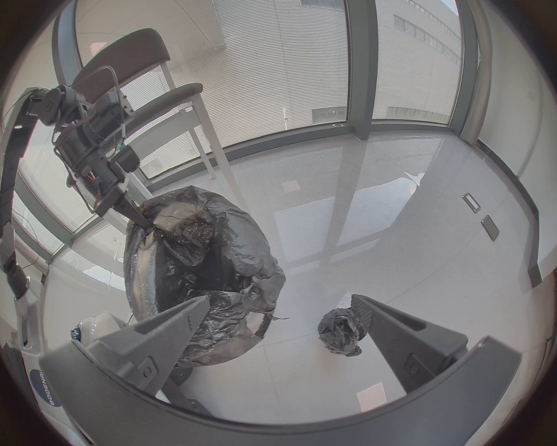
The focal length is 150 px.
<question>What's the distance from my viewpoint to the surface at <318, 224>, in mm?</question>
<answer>498</answer>
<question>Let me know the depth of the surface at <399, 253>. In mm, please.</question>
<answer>386</answer>
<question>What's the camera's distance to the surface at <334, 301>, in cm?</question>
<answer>35.0</answer>
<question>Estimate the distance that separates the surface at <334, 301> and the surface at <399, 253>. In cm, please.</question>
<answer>25.7</answer>
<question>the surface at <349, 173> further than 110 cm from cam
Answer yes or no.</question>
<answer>No</answer>
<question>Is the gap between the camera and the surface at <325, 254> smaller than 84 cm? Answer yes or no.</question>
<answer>Yes</answer>
